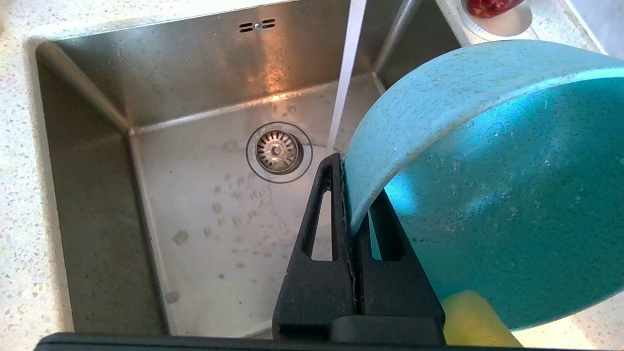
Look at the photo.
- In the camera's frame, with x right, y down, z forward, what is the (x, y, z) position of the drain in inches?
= [-2.4, -2.4, 22.2]
